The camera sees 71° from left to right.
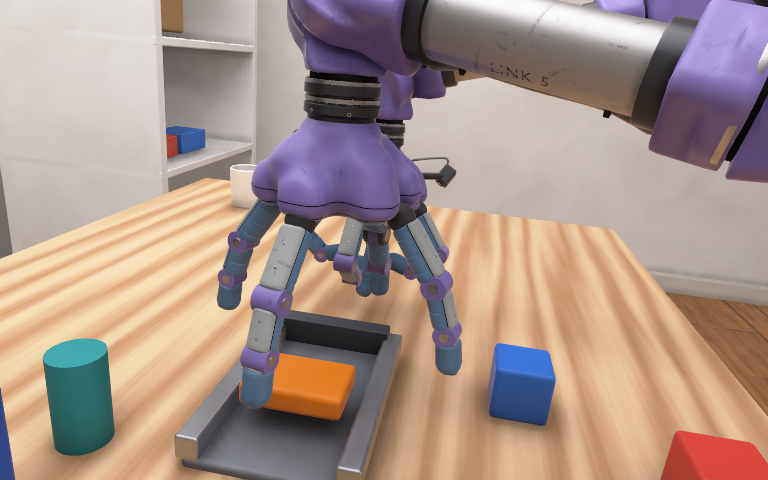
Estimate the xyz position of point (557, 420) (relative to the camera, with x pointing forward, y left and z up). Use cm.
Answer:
(52.0, -16.8, -17.5)

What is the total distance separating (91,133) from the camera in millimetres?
1873

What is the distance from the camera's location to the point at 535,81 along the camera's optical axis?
322 millimetres

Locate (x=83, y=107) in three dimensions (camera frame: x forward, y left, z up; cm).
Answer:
(184.9, 103.8, 45.7)

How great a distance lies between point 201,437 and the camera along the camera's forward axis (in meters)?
0.42

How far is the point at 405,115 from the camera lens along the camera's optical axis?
0.62 meters

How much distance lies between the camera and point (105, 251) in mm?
829

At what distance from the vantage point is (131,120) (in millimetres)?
1832

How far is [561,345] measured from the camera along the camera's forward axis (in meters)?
0.67

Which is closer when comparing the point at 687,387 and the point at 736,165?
the point at 736,165

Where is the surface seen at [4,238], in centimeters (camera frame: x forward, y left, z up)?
(230.9, 163.7, 0.6)

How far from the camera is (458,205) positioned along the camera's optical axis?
121.29 inches

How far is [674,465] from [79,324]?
61.4 centimetres

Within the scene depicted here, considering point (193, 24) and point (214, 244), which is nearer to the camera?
point (214, 244)

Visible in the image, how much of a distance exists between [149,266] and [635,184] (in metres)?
2.72

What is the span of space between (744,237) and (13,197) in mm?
3432

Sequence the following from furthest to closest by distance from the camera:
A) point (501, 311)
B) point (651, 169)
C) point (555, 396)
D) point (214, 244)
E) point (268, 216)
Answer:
point (651, 169) → point (214, 244) → point (501, 311) → point (555, 396) → point (268, 216)

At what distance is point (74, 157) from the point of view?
191.3cm

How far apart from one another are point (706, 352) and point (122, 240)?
0.88 meters

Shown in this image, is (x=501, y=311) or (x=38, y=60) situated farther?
(x=38, y=60)

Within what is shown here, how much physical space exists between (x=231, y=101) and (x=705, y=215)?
8.303 ft

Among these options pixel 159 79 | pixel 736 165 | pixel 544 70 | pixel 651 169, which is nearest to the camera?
pixel 736 165

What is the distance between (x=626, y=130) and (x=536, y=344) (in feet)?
8.22
